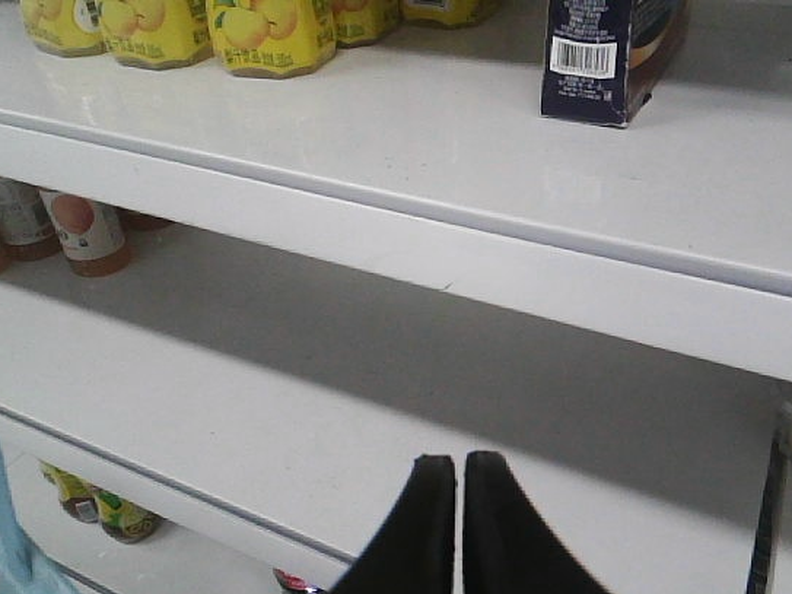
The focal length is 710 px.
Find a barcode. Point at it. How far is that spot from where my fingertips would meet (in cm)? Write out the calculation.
Where the fingertips would meet: at (457, 502), depth ≈ 12.0 cm
Barcode: at (569, 57), depth ≈ 32.3 cm
Ahead = object depth − fingertip depth = 32.3 − 12.0 = 20.3 cm
Right of the fingertips ≈ 5.1 cm
Down from the fingertips ≈ -15.2 cm
Total distance = √(ahead² + right² + down²) = √(20.3² + 5.1² + (-15.2)²) = 25.9 cm
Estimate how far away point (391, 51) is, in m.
0.438
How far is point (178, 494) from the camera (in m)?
0.563
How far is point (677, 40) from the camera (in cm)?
40.7
